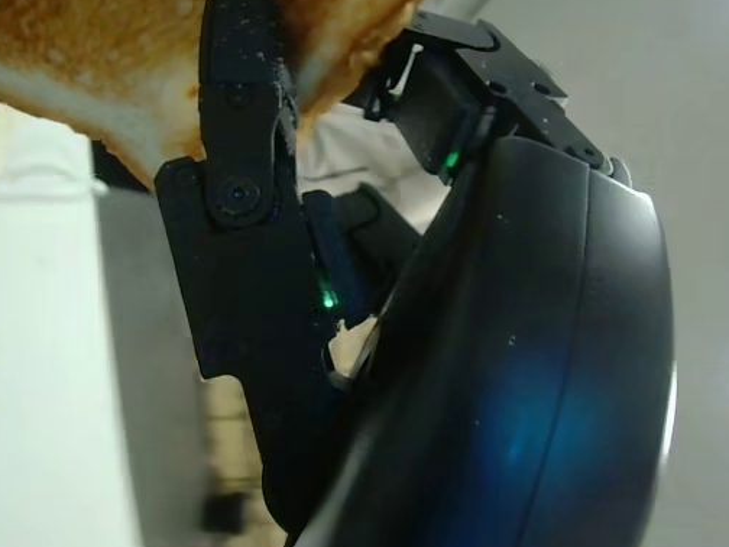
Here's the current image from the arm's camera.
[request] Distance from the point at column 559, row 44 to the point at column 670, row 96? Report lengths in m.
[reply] Approximately 1.23 m.
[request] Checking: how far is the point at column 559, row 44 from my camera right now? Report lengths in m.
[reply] Somewhere near 3.35 m.
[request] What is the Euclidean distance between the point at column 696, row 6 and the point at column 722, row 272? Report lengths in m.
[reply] About 1.49 m, straight-line.
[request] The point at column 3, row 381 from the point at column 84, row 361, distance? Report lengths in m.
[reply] About 0.11 m, straight-line.
